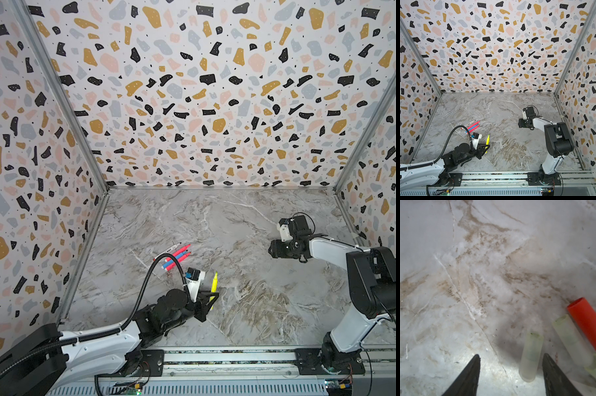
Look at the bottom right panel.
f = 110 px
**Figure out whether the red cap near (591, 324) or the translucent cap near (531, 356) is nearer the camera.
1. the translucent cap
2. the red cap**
2

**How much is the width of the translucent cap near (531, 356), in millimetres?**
17 mm.

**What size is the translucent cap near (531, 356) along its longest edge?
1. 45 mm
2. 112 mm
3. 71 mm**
1

